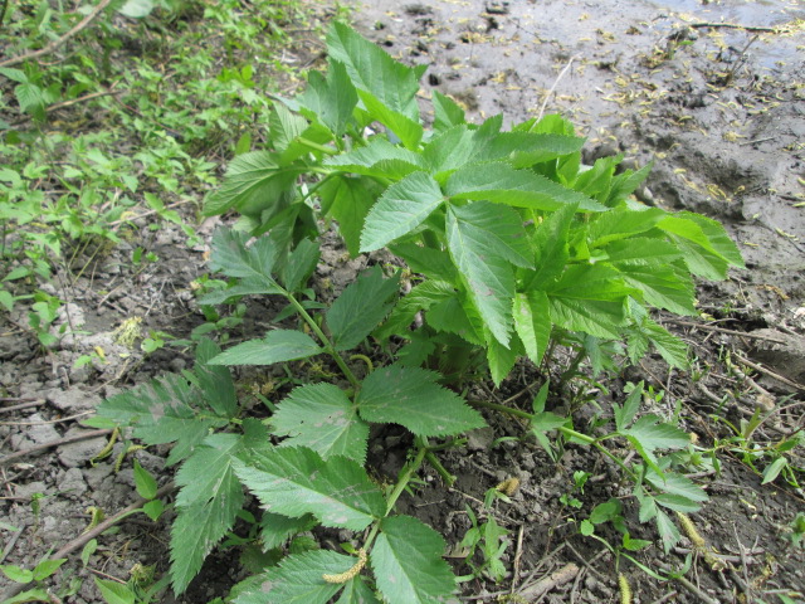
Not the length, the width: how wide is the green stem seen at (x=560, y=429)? 0.5 cm
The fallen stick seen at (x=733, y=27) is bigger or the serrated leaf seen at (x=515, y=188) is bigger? the fallen stick
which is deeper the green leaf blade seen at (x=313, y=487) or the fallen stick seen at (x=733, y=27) the fallen stick
